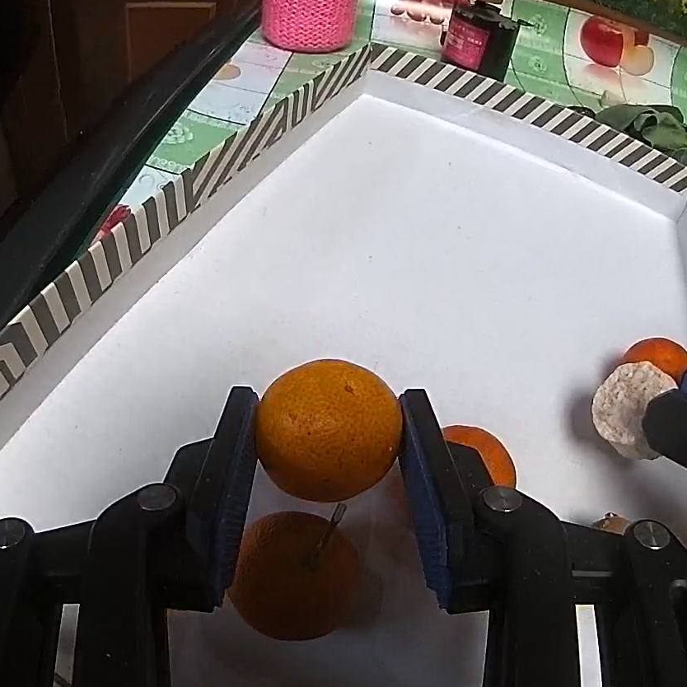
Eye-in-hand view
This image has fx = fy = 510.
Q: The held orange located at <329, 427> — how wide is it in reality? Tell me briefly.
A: About 1.2 in, judging by the image.
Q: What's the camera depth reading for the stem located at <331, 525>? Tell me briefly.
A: Roughly 4.3 in.
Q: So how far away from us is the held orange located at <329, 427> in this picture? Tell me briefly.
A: Close to 3.9 in.
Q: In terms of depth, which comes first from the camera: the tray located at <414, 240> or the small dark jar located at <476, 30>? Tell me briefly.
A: The tray, it seems.
